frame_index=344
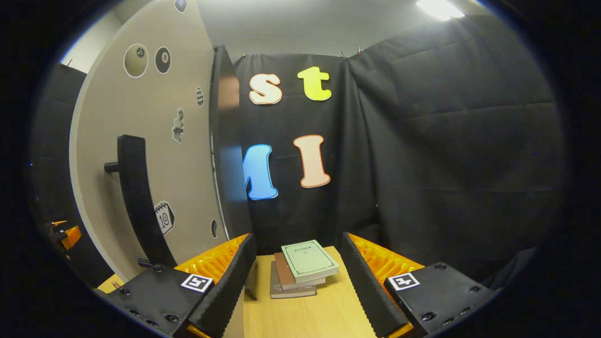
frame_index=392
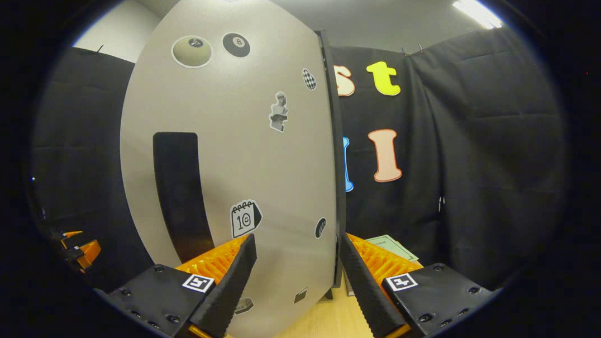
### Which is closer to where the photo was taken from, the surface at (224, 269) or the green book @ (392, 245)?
the surface at (224, 269)

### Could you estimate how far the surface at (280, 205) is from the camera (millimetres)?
230 mm

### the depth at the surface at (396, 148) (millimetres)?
866 mm

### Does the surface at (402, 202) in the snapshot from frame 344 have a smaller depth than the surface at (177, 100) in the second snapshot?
no

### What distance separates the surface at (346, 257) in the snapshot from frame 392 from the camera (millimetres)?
123 mm

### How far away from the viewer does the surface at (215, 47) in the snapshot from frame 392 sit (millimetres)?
133 mm

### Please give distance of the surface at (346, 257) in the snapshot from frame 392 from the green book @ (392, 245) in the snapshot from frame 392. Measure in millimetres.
638 mm

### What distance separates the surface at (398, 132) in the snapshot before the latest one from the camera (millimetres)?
763 mm

